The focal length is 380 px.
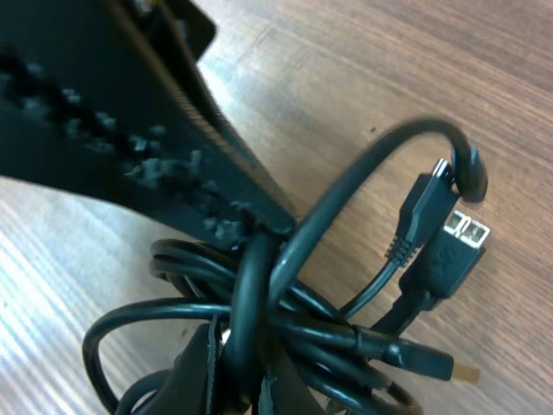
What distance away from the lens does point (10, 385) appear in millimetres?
216

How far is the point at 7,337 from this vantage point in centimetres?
22.4

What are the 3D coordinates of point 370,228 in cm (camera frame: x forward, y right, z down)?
(22.8, 5.5, 1.3)

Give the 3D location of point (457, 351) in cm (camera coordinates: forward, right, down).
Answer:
(20.9, 9.6, 7.7)

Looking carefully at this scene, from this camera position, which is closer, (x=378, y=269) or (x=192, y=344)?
(x=192, y=344)

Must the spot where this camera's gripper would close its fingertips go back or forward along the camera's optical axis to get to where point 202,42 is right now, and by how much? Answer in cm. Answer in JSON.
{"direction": "forward", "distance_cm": 5.8}

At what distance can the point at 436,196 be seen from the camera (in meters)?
0.134

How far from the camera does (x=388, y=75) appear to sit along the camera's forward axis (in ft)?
0.825

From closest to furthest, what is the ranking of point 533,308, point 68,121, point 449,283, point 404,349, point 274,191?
point 68,121, point 274,191, point 404,349, point 449,283, point 533,308

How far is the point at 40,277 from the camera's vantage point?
0.761ft

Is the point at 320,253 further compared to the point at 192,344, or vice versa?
the point at 320,253

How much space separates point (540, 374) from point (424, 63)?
189 millimetres

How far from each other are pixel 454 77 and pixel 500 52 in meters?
0.033

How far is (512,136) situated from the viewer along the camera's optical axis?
0.236m

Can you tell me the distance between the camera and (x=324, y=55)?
10.18 inches

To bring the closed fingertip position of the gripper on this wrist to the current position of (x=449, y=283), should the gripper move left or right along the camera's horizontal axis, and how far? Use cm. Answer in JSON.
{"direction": "right", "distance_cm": 6.9}

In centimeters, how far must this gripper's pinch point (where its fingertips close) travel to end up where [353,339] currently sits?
3.5

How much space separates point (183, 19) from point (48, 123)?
0.103 meters

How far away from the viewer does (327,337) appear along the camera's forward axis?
0.348ft

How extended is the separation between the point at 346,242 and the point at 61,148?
7.30 inches

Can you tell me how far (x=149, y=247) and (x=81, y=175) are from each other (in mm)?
177

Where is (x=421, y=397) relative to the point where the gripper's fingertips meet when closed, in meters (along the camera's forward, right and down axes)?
(0.110, 0.086, 0.065)

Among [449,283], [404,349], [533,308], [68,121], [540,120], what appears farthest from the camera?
[540,120]

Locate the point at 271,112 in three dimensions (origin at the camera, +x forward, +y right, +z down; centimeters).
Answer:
(25.1, -0.4, -6.4)

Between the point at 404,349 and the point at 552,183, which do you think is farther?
the point at 552,183

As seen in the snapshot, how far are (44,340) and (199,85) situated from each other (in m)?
0.216

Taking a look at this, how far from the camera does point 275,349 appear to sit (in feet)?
0.254
